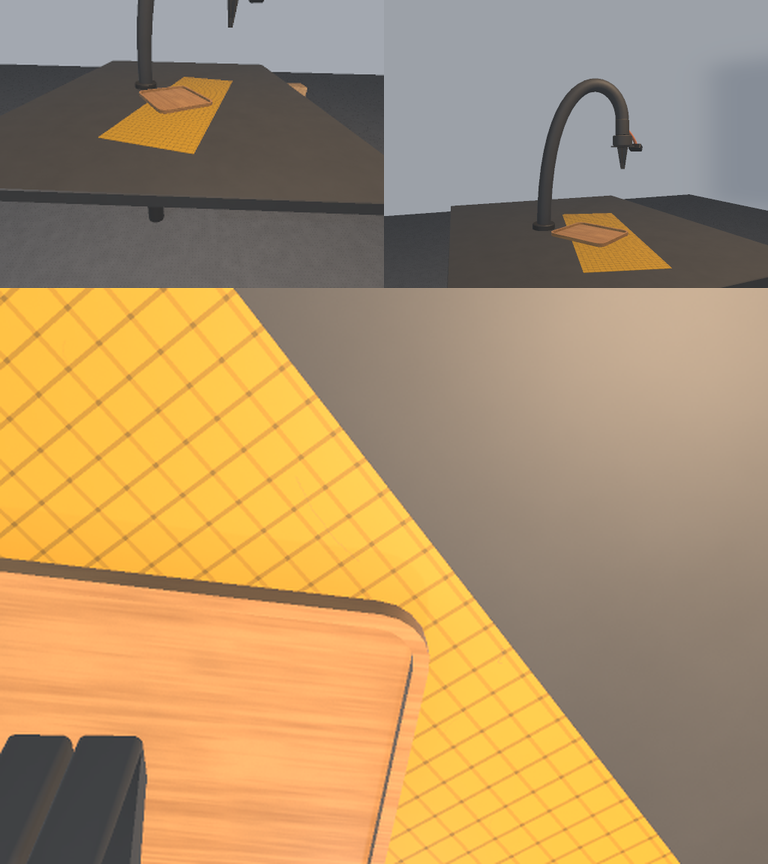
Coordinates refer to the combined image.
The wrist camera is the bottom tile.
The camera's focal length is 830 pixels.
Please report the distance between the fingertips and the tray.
27.4 cm from the fingertips.
